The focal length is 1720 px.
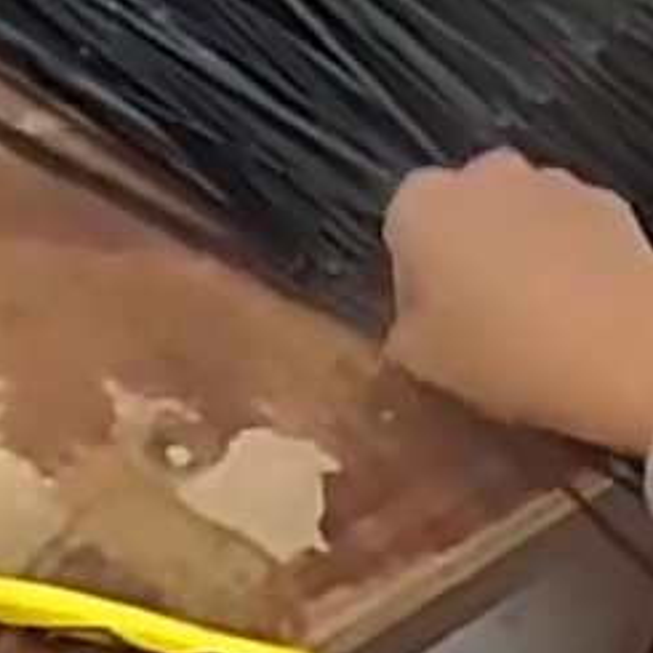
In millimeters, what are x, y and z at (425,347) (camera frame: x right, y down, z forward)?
(28, 6, 498)

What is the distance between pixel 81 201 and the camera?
612 millimetres

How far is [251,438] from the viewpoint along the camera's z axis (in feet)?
1.794

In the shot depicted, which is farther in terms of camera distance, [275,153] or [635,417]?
[275,153]

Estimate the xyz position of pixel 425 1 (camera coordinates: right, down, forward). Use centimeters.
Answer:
(3.6, -12.1, 64.0)

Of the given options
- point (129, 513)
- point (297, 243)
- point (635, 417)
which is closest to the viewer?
point (635, 417)

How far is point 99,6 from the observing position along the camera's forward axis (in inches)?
26.04

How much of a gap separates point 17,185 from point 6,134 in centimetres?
2.5

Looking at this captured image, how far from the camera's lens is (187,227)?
0.604 m

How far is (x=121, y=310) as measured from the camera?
1.891ft

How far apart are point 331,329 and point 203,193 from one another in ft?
0.250

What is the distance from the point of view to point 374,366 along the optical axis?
0.566 metres

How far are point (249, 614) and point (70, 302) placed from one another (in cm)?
13.5

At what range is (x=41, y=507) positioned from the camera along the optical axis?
0.522 meters

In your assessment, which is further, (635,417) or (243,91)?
(243,91)

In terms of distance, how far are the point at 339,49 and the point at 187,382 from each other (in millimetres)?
153

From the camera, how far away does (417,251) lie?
508mm

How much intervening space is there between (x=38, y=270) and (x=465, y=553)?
178 mm

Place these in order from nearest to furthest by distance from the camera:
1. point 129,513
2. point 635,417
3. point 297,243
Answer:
point 635,417 < point 129,513 < point 297,243

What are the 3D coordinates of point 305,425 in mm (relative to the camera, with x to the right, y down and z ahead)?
(-7, 32, 552)

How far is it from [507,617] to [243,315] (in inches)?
16.46

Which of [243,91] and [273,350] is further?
[243,91]

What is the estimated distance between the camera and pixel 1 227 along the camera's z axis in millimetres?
602
